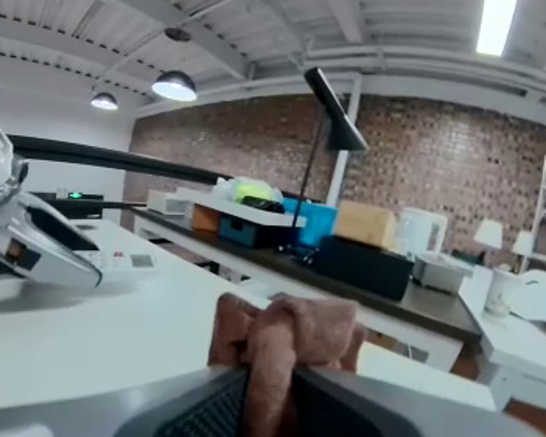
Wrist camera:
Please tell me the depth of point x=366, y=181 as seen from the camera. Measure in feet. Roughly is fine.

8 ft.

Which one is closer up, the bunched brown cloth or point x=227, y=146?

The bunched brown cloth.

